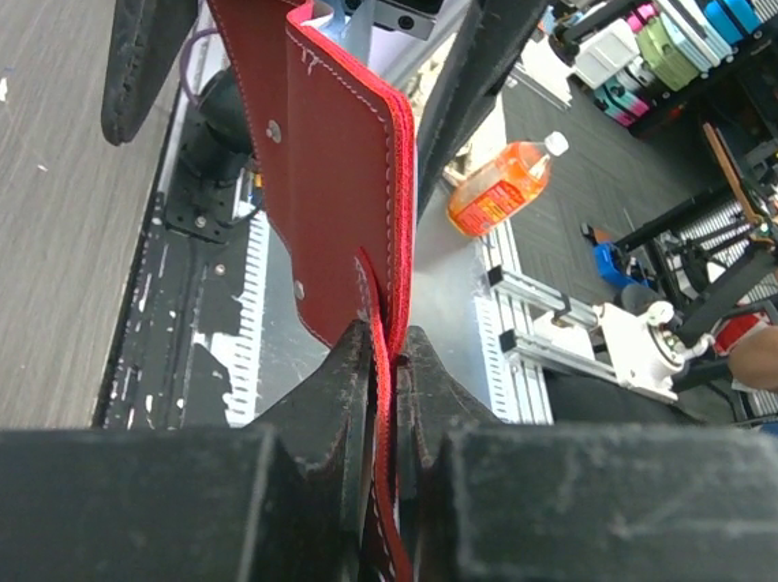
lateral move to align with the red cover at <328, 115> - 11 mm to the left.
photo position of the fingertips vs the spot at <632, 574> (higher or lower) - Higher.
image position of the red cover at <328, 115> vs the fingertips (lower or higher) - Higher.
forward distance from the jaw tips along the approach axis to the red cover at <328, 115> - 25 mm.
